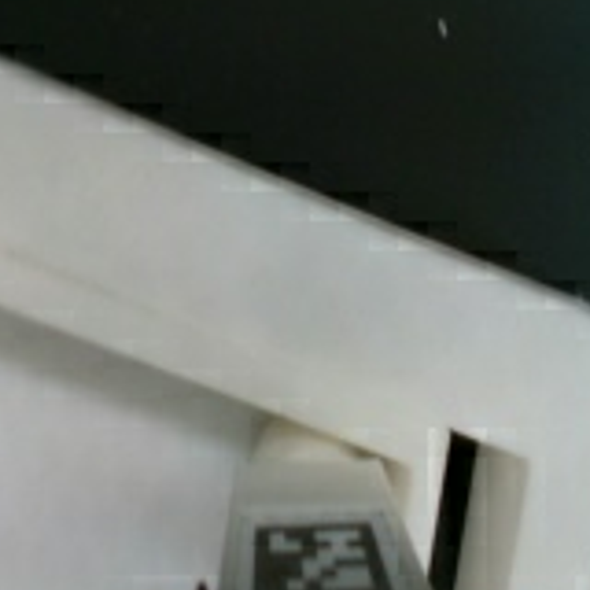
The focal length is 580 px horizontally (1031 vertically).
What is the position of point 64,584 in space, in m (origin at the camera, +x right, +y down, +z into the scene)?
(-0.061, 0.043, 0.152)

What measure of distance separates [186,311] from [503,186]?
8.2 centimetres

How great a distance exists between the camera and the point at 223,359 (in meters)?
0.121

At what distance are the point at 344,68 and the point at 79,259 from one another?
0.068 m

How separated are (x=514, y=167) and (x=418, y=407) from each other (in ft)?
0.162

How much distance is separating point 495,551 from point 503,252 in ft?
0.140

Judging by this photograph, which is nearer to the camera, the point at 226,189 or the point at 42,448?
the point at 226,189

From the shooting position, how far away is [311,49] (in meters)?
0.144

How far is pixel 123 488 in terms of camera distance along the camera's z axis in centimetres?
15.0

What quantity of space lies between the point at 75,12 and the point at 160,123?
0.97 inches

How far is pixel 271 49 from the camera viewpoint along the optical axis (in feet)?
0.472

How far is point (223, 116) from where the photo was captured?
145mm

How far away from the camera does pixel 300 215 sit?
0.119 m

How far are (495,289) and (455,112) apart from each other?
0.035 m

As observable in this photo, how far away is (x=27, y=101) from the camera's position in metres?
0.116

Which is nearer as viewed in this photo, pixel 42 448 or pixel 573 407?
pixel 573 407

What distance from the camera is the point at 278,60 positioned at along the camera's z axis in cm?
14.4

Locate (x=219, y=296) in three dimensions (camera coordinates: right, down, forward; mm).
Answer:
(-16, 0, 120)

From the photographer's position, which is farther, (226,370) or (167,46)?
(167,46)

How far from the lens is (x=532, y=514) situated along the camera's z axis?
125 mm

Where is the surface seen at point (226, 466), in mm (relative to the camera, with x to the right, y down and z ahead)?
(-18, 25, 150)
